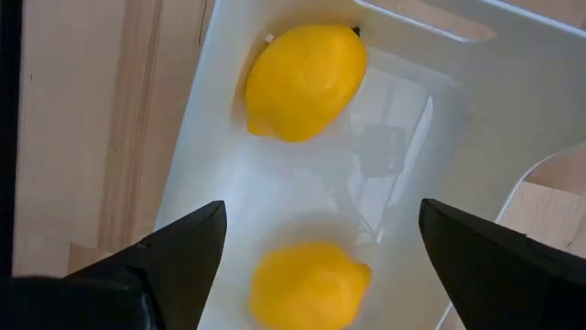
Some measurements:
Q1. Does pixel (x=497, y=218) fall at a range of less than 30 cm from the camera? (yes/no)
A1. yes

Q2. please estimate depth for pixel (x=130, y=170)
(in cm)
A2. about 20.3 cm

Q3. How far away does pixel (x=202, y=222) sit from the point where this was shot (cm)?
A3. about 8.5 cm

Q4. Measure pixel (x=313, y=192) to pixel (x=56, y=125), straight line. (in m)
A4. about 0.182 m

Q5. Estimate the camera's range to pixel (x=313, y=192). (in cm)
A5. about 19.1 cm

